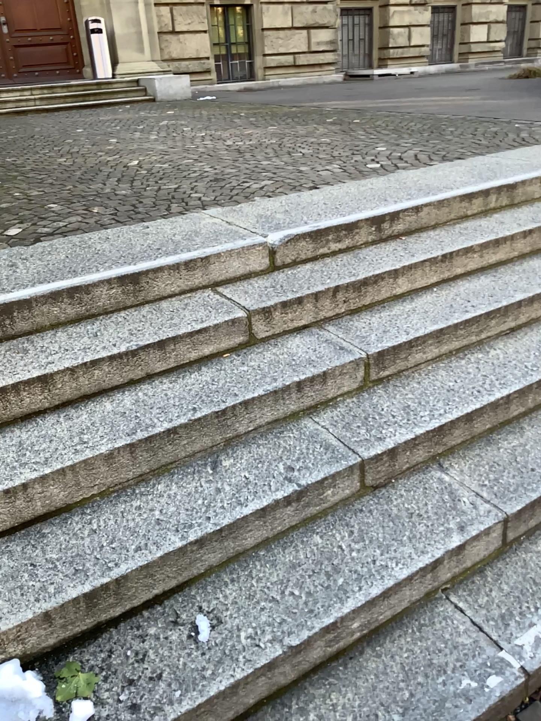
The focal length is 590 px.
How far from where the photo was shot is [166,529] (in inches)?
66.1

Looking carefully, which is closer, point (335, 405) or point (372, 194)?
point (335, 405)

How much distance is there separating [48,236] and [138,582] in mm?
1868

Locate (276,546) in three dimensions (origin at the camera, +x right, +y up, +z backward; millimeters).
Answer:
(21, -583, -1787)

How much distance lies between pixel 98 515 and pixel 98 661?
0.40 meters

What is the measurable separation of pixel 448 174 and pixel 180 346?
2.25 metres

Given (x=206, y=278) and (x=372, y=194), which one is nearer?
(x=206, y=278)

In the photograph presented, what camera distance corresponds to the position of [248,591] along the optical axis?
1.64m

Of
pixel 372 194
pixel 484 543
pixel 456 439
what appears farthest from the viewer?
pixel 372 194

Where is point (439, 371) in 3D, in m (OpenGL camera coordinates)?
(0.68, -0.08, -2.38)

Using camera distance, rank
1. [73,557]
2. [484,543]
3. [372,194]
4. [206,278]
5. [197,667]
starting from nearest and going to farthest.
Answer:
[197,667] < [73,557] < [484,543] < [206,278] < [372,194]

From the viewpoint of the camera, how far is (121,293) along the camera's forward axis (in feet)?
7.64

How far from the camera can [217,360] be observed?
2234 millimetres

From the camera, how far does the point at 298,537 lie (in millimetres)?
1813

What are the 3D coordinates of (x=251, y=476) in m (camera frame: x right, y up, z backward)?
(-0.06, -0.39, -1.87)

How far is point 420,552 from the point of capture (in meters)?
1.74

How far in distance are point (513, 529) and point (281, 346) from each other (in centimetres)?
103

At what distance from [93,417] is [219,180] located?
2326 mm

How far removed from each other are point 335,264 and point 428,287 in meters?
0.45

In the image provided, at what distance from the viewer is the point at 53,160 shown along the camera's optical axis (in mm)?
4789

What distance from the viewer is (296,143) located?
4930 millimetres

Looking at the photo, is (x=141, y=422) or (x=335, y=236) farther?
(x=335, y=236)

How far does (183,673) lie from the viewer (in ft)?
4.70
